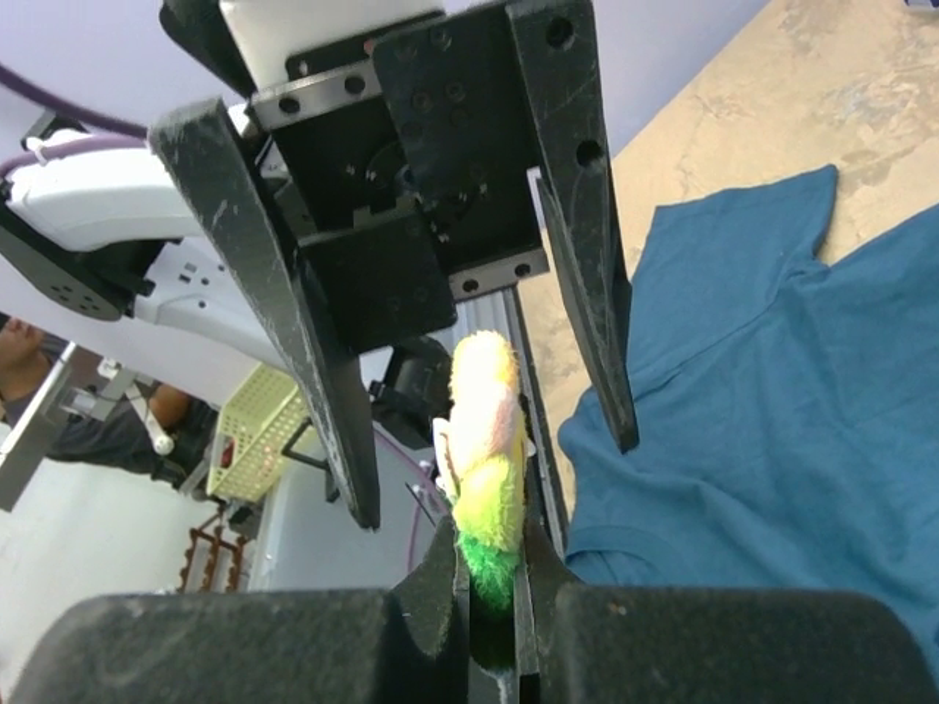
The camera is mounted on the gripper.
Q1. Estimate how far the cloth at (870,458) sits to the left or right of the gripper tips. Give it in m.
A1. right 0.205m

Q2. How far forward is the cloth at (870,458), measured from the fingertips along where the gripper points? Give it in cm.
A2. 13.4cm

